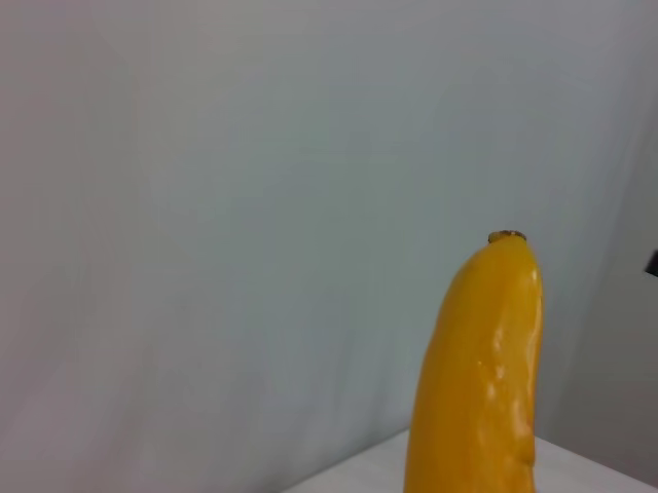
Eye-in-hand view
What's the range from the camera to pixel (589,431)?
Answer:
about 98.9 centimeters
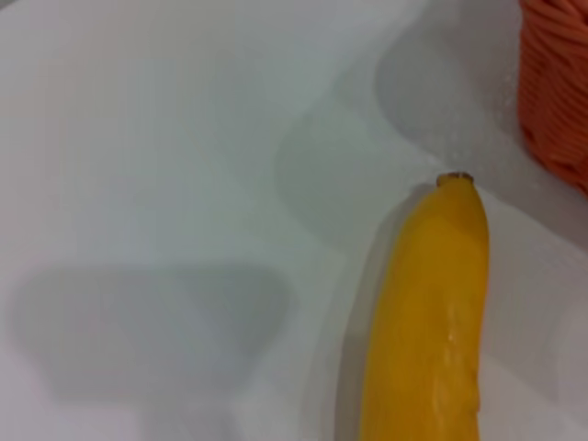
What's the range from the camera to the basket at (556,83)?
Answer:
about 19.1 centimeters
